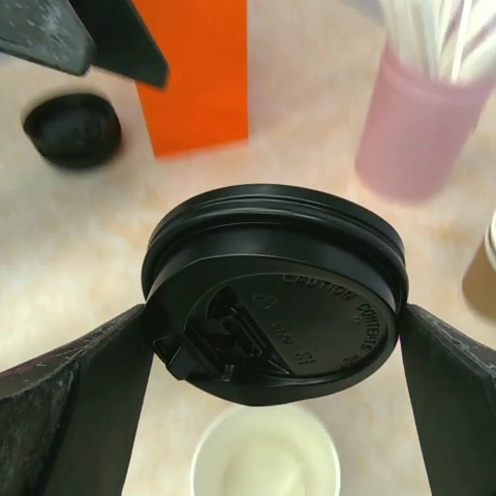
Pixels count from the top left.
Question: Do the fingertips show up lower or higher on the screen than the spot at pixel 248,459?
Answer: higher

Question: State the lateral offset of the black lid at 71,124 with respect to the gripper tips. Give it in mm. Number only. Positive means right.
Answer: -229

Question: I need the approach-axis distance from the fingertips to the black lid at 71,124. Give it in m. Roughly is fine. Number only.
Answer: 0.33

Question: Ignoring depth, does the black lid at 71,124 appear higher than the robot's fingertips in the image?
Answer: yes

